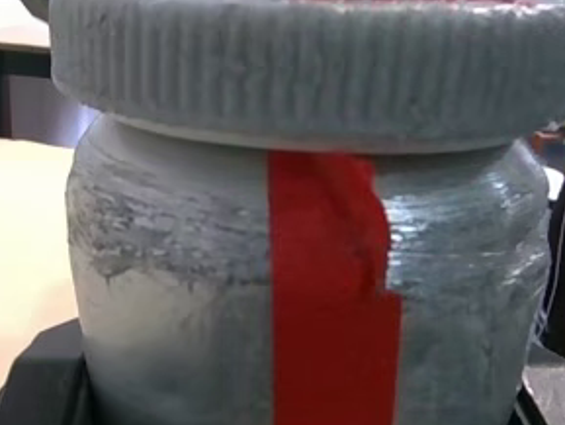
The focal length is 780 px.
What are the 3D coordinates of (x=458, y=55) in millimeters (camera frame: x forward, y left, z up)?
(59, -13, 11)

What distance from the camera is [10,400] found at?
0.070 metres

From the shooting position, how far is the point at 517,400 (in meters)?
0.073

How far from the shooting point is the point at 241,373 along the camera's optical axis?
6.1cm

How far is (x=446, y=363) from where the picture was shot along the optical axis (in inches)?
2.47

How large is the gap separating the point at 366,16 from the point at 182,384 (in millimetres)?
32

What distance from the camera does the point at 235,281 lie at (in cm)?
6.0

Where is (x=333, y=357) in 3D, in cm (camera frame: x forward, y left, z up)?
(6.1, -0.4, -1.1)

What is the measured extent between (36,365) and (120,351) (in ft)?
0.045

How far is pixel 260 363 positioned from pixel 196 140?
1.8 cm

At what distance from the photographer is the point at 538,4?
0.209 ft

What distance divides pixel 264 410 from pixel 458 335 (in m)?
0.017

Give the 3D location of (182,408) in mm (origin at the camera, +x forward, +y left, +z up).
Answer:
(64, 8, -17)

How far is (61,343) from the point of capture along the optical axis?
0.258ft

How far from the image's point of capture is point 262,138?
0.191ft

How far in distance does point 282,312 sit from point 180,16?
2.3cm

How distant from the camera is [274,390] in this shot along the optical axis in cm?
6.1

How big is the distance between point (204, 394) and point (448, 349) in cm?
2.0
